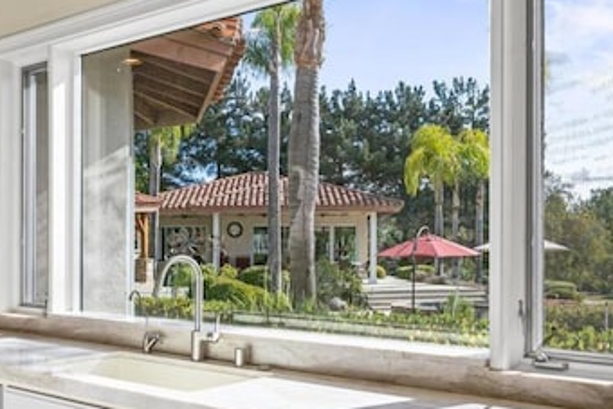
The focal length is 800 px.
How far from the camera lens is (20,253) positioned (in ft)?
12.3

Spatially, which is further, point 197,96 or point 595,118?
point 197,96

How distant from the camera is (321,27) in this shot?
9.44 feet

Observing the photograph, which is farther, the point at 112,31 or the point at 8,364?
the point at 112,31

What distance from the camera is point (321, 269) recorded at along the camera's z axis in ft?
9.30

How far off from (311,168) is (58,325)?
4.66 feet

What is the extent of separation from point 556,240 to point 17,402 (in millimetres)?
1740

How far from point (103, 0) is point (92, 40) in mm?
228

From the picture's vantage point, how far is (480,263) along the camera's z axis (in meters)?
2.45

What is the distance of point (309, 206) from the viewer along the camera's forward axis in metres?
2.88

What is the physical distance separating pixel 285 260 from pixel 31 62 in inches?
68.2

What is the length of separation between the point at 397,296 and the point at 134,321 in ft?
3.90

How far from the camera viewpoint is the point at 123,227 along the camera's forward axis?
3465 mm

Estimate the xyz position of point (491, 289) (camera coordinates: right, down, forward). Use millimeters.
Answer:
(509, 239, 2294)

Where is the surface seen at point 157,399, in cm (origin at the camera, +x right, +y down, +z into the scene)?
(-40, 53, 211)

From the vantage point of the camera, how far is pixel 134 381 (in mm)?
2939

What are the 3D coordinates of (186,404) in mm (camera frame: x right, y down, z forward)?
(-314, 526, 2049)

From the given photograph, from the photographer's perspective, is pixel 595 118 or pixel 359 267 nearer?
pixel 595 118

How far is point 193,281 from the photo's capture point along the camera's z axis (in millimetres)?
3135

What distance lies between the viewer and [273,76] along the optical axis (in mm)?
3000

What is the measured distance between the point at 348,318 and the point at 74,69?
5.93 feet

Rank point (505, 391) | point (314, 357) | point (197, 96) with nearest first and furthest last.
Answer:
point (505, 391)
point (314, 357)
point (197, 96)

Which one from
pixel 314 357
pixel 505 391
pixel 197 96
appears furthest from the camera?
pixel 197 96
